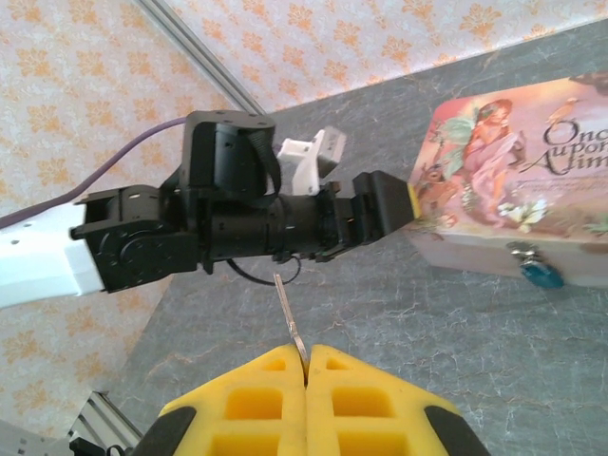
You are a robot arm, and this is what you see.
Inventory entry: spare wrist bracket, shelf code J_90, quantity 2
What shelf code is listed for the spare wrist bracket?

The shelf code is J_90.

Please tell me the depth of the pink box located at (503,161) as seen from the camera. No need to be exact. Say it as you would aloud.

Thirty-four centimetres

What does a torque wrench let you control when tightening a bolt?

The amount of torque applied.

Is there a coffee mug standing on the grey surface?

No, there is no coffee mug on the surface.

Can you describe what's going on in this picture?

A black robot arm reaches toward a decorated box on a grey marbled surface, while yellow gripper jaws in the foreground hold a thin metallic item.

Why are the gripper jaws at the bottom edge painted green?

They're yellow, not green.

Let me know the depth of the point located at (542,274). No need to be exact. Say it as you would aloud.

Thirty-one centimetres

